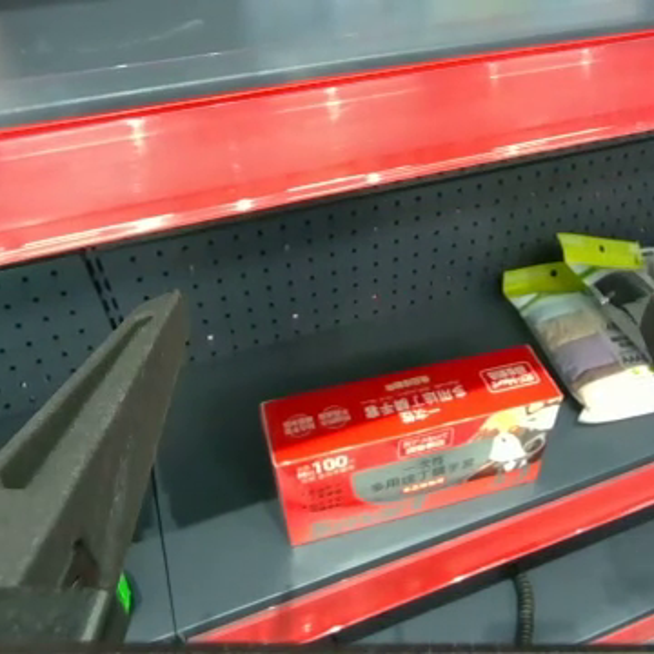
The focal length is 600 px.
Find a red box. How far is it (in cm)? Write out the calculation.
Position in the image: (396, 444)
Opposite edges: (276, 474), (556, 412)
Size in pixels = sqrt((556 - 276)^2 + (474 - 412)^2) = 287 px
Physical size: about 23.0 cm
Depth = focal length * physical size / size in pixels = 600 * 23.0 / 287 = 48.1 cm
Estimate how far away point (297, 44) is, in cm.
22.2
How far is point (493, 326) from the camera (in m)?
0.729
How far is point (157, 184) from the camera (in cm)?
20.1
